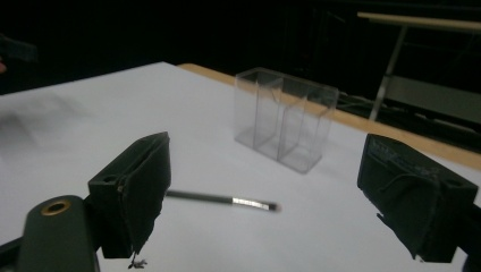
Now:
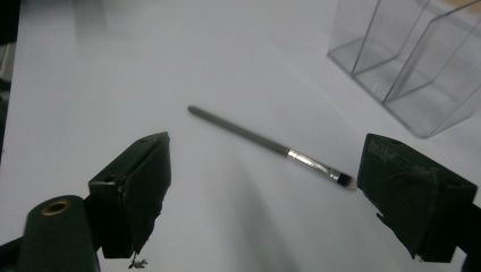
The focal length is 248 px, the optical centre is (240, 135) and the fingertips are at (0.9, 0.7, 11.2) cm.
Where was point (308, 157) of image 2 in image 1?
[244, 198]
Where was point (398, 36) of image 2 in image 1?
[271, 124]
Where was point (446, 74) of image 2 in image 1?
[302, 139]
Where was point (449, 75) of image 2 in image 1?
[303, 139]
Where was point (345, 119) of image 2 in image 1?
[259, 173]
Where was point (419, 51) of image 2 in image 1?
[284, 130]
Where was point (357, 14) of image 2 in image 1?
[246, 114]
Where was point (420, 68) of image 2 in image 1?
[288, 138]
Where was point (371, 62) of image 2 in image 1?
[261, 140]
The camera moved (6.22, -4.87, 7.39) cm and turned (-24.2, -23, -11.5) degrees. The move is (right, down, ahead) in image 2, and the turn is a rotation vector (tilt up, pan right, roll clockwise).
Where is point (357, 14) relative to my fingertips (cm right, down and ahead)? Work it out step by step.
Same point in image 1: (246, 114)
Lens distortion: small
Without the rotation = (246, 114) rotated by (24.2, 23, 11.5) degrees = (381, 1)
Shift in x = 381 - 357 = 24 px
Pixels from centre = 381 - 240 = 141 px
Depth = (focal length · move right - pixels from centre · move ahead) / shift = (248 · 6.22 - 141 · 7.39) / 24 = (1542.56 - 1041.99) / 24 = 500.57 / 24 = 20.9 cm
Right of the camera ≈ 10.0 cm
Down from the camera ≈ -10.3 cm
From the fingertips = (right, down, depth) - fingertips = (10.0, -10.3, 20.9) - (0.9, 0.7, 11.2) = (9.1, -11.0, 9.7) cm
Is that point where the fingertips would close? no
